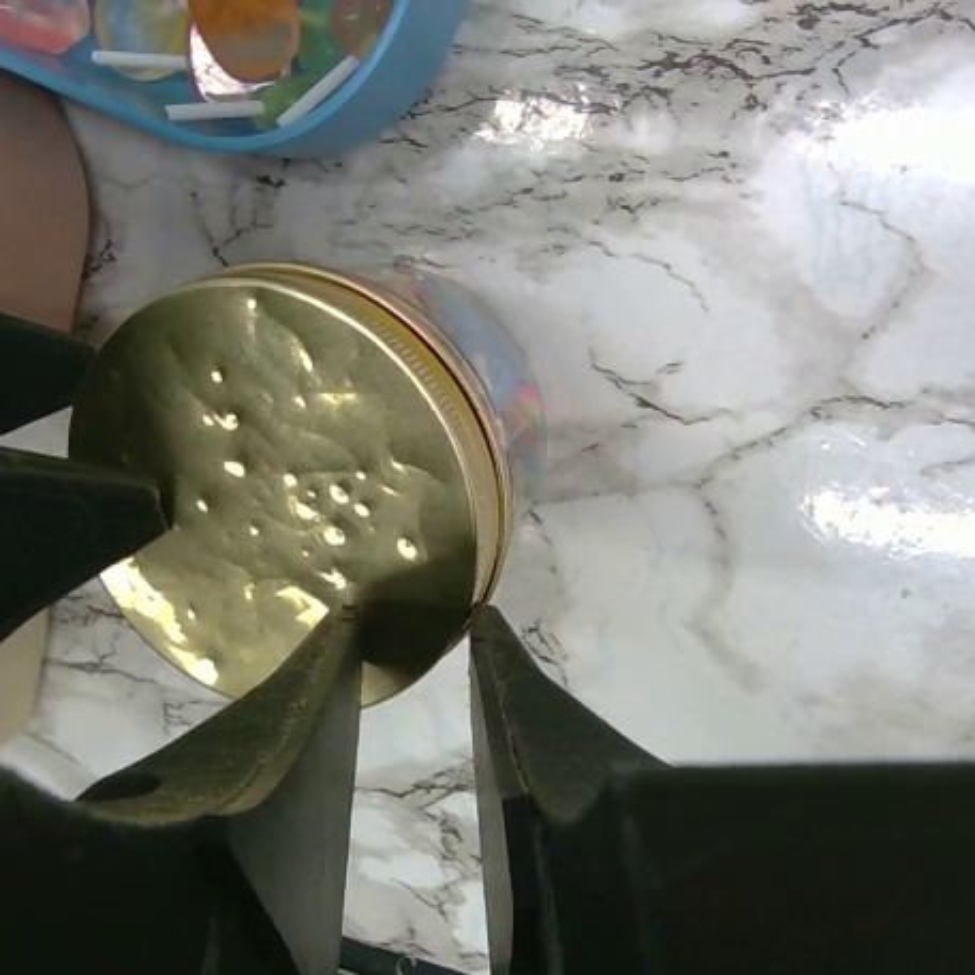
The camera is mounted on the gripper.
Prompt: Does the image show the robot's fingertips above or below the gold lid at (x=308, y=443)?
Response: Below

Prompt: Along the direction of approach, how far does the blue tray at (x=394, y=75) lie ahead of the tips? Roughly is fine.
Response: 8 cm

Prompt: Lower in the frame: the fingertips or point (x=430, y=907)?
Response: Point (x=430, y=907)

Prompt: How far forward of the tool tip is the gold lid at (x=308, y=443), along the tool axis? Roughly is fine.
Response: 2 cm

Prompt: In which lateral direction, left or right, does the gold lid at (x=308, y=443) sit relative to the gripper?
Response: Left

